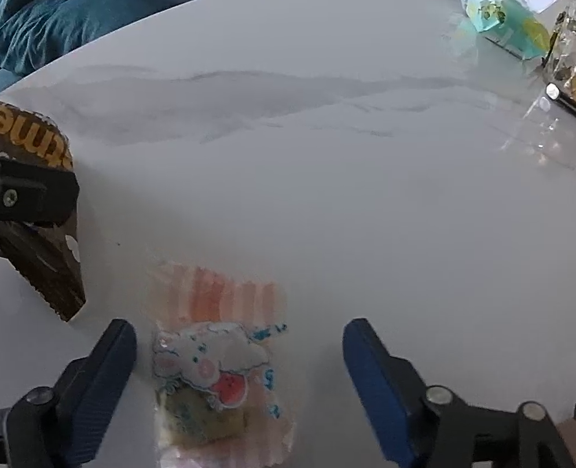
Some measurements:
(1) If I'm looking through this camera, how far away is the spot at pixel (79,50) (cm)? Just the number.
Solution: 21.7
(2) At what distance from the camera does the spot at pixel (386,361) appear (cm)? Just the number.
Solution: 9.1
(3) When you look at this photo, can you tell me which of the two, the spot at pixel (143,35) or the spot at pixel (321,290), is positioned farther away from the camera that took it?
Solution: spot at pixel (143,35)
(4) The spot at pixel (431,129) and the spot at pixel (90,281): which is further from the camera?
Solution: spot at pixel (431,129)
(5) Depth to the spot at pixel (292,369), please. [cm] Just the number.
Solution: 12.5
